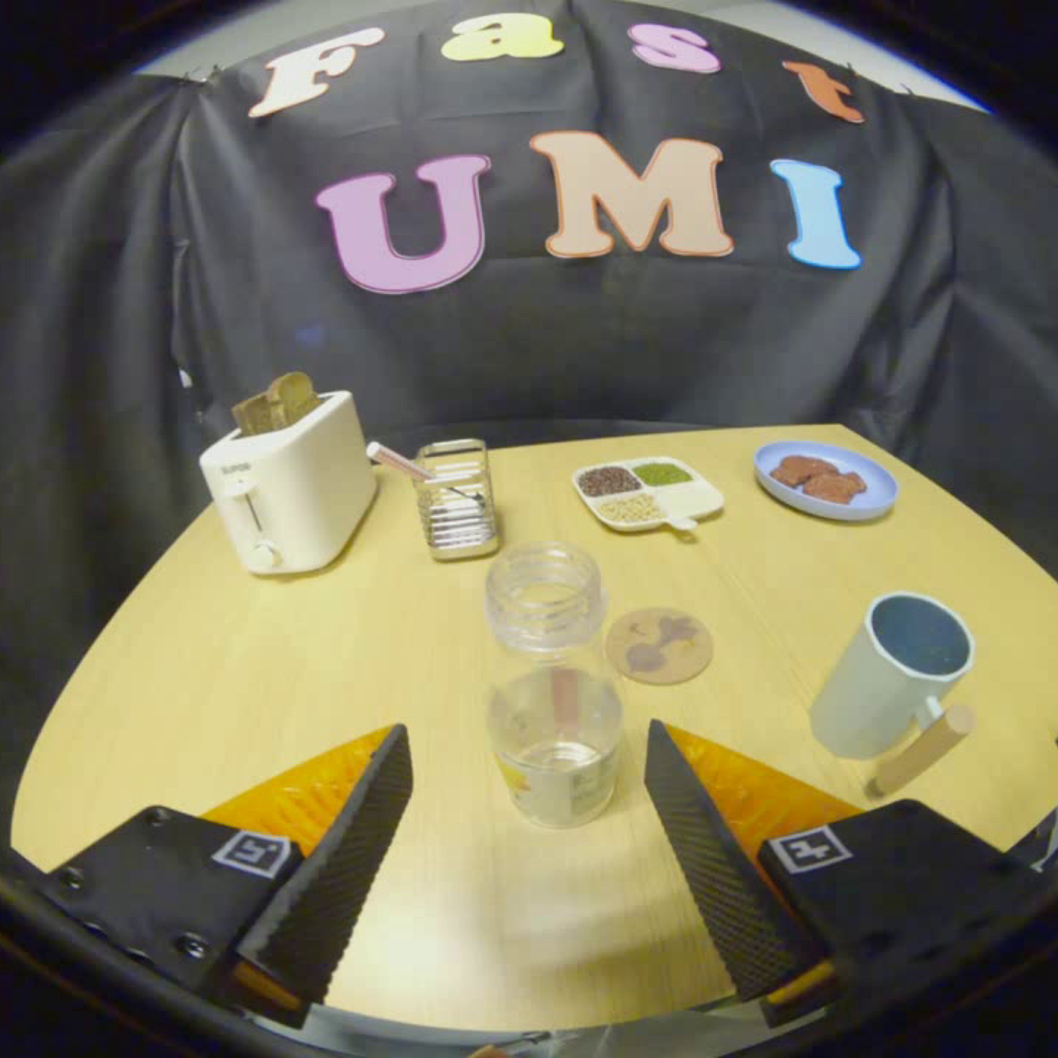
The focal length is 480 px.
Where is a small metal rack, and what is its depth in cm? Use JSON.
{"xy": [456, 500], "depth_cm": 44.4}
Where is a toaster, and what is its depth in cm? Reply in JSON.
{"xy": [290, 481], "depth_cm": 38.6}
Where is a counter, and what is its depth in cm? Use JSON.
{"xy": [296, 663], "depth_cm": 34.6}
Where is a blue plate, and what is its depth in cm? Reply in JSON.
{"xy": [826, 479], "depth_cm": 53.4}
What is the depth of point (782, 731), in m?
0.272
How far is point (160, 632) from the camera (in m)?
0.373
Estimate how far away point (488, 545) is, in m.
0.451
